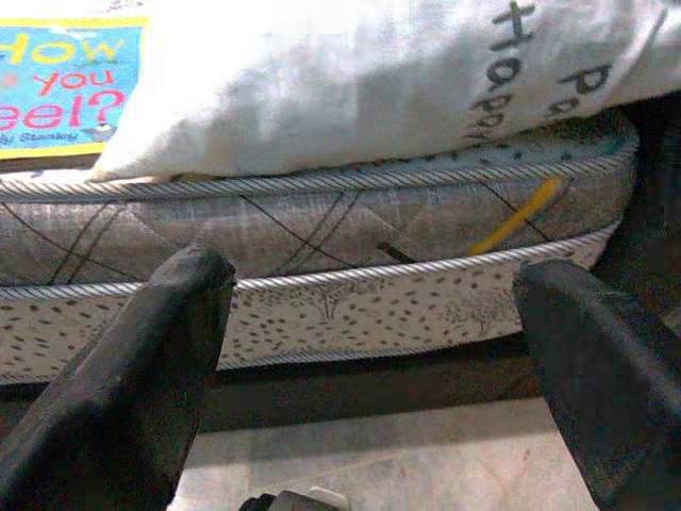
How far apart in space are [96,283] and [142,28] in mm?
237

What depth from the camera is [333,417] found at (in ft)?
1.88

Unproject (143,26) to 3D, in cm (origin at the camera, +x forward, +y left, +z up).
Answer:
(37.8, 17.4, 19.8)

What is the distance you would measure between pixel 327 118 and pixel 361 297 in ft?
0.46

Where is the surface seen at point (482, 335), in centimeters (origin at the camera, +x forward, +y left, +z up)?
(39.9, -13.1, -7.8)

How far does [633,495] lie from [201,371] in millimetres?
71

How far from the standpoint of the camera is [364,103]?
214 millimetres

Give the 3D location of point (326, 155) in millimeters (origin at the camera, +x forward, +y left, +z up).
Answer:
(238, 8, 52)

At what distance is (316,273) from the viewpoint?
0.29 metres

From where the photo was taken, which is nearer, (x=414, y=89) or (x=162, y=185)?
(x=414, y=89)

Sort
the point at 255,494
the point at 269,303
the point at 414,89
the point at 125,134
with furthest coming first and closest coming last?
the point at 255,494
the point at 269,303
the point at 125,134
the point at 414,89

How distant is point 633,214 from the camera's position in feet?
1.00

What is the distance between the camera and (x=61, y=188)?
255 millimetres

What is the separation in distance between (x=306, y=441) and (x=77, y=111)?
0.47 m

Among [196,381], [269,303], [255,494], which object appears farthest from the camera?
[255,494]

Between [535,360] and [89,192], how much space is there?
256 millimetres

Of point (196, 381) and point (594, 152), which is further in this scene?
point (594, 152)

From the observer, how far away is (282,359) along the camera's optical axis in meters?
0.40

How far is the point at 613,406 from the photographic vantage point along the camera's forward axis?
2.64 inches

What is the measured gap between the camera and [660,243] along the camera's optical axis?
306mm

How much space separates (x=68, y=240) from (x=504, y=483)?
1.868 feet

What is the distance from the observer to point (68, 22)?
1.223 ft

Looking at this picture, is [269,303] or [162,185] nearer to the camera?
[162,185]
